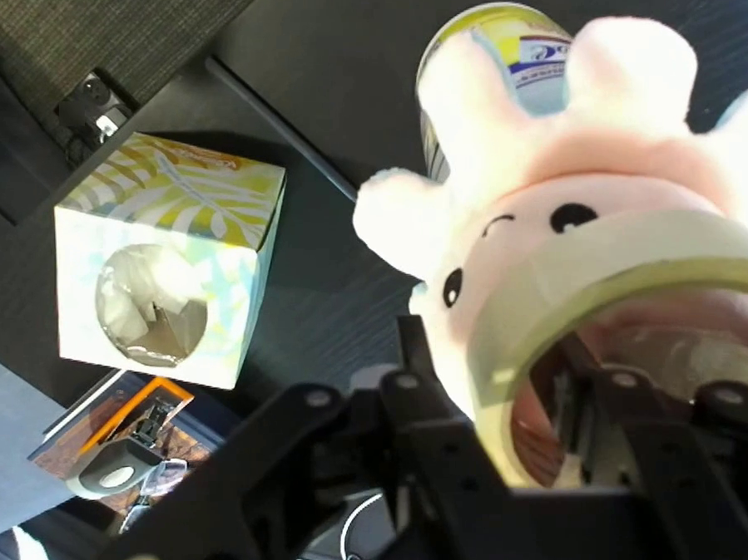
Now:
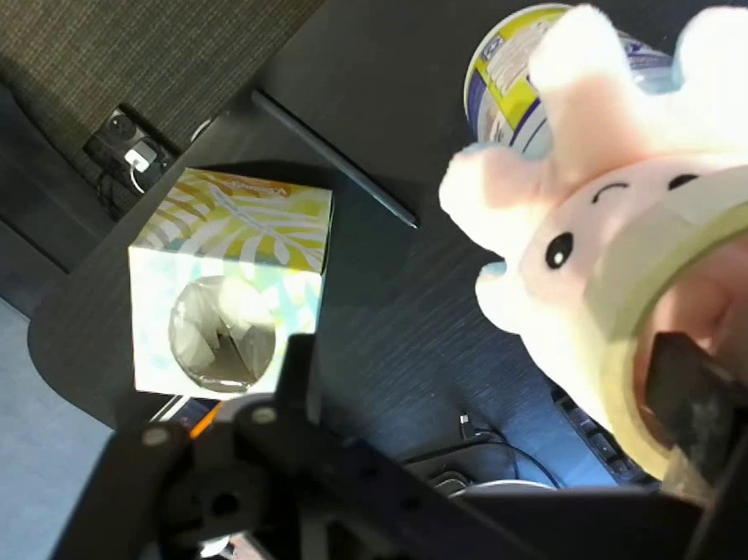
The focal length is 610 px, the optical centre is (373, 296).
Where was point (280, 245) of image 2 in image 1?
[219, 218]
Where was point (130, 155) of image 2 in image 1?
[101, 121]
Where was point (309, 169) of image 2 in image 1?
[263, 144]
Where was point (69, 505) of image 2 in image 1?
[14, 473]
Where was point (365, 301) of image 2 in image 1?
[315, 285]
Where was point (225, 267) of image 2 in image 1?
[156, 235]
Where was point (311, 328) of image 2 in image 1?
[245, 307]
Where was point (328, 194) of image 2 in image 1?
[280, 171]
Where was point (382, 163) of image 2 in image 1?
[338, 144]
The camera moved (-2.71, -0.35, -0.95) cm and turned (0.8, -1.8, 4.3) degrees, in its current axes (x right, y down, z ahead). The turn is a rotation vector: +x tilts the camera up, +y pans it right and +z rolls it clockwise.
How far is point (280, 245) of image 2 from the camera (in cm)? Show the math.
Match in image 1: (219, 218)
Lens distortion: small
Without the rotation = (219, 218) rotated by (-0.8, 1.8, -4.3) degrees = (234, 238)
Shift in x = 234 − 280 = -46 px
Pixels from centre = 234 − 373 = -139 px
Depth = (focal length × move right − pixels from centre × move ahead) ÷ shift = (610 × (-2.71) − (-139) × (-0.95)) ÷ (-46) = (-1653.1 − 132.05) ÷ (-46) = -1785.15 ÷ (-46) = 38.8 cm
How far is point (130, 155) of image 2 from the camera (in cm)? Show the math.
Match in image 1: (101, 121)
Lens distortion: small
Without the rotation = (101, 121) rotated by (-0.8, 1.8, -4.3) degrees = (113, 152)
Shift in x = 113 − 130 = -17 px
Pixels from centre = 113 − 373 = -260 px
Depth = (focal length × move right − pixels from centre × move ahead) ÷ shift = (610 × (-2.71) − (-260) × (-0.95)) ÷ (-17) = (-1653.1 − 247) ÷ (-17) = -1900.1 ÷ (-17) = 111.8 cm
